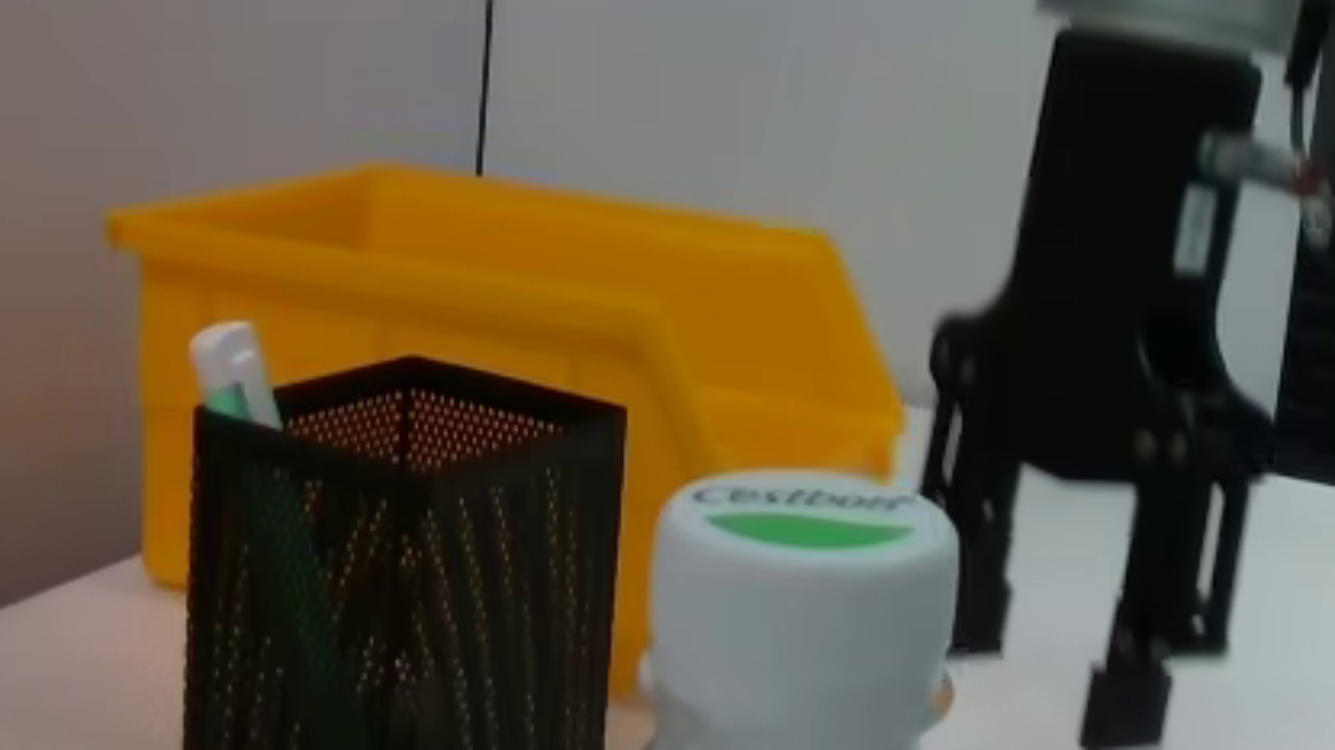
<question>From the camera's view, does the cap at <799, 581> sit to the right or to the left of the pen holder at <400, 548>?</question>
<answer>right</answer>
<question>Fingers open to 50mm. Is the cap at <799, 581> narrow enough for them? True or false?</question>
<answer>true</answer>
